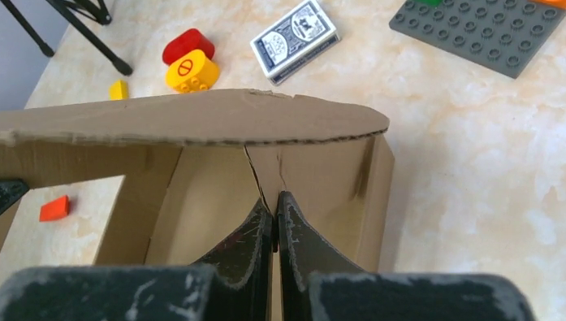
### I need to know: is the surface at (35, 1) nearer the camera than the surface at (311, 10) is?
nope

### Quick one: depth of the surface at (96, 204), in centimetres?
47.8 cm

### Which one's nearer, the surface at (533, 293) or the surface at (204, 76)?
the surface at (533, 293)

